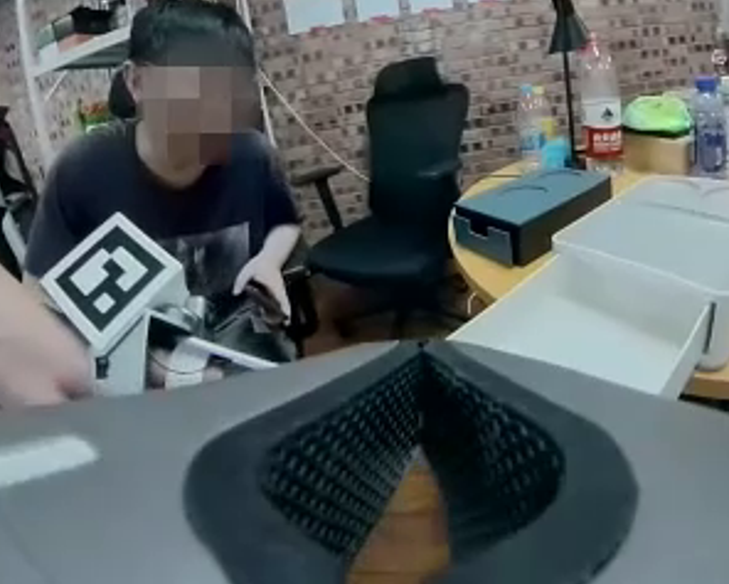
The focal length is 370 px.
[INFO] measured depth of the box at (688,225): 1 foot
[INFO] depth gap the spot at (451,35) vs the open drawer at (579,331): 4 feet
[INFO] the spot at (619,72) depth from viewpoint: 5 feet
